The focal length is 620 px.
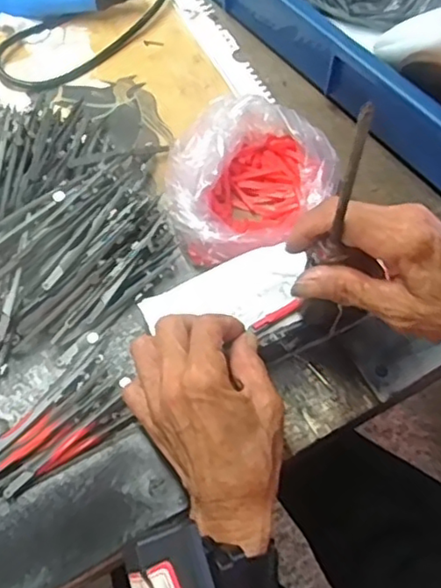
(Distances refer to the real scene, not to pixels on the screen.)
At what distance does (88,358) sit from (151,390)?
0.290ft

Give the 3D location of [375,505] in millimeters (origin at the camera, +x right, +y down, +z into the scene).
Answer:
(128, 174, 556)

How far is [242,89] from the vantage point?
0.562 metres

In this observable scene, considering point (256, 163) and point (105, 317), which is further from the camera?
point (256, 163)

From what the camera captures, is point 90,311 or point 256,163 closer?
point 90,311

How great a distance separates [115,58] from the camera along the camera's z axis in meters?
0.567

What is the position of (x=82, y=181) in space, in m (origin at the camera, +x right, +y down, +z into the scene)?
(-0.105, -0.087, 0.457)

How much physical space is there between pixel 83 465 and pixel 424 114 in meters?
0.341

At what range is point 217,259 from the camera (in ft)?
1.485

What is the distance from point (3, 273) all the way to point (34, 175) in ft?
0.278

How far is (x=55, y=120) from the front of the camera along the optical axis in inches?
19.95

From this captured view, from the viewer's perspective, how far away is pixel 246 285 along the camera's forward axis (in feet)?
1.367

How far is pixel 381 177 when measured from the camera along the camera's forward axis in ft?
1.723

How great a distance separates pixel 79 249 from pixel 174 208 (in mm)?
76

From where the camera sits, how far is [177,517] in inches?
15.03

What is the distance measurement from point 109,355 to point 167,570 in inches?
6.83

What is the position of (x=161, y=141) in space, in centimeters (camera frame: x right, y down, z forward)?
(-5.2, -13.4, 52.5)

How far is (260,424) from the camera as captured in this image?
1.116ft

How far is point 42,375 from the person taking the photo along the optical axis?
1.395 ft

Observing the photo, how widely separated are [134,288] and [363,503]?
0.286m
